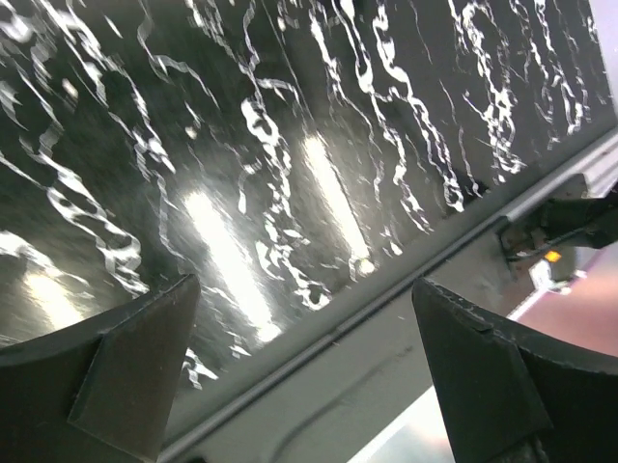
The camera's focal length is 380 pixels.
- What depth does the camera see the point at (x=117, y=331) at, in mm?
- 85mm
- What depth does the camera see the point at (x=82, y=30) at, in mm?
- 280mm
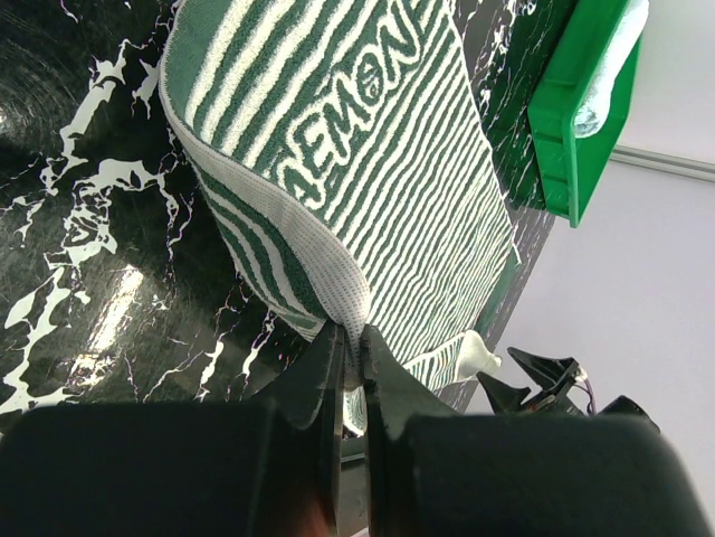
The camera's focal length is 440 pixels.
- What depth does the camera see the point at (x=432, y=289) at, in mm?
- 506mm
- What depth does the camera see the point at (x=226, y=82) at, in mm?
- 202mm
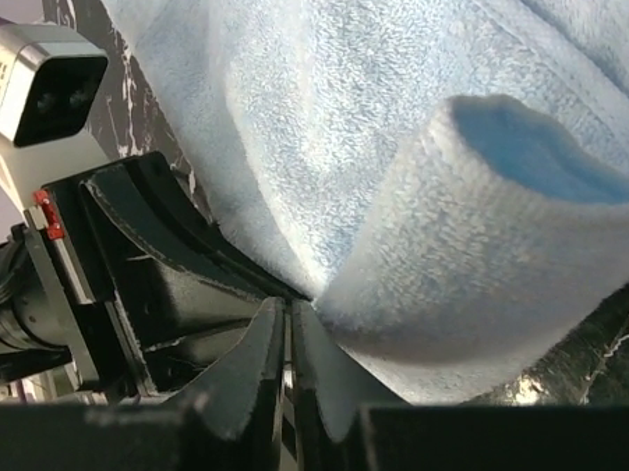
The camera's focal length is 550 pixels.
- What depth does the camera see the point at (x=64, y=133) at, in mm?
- 231mm
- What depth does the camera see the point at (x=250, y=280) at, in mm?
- 229mm
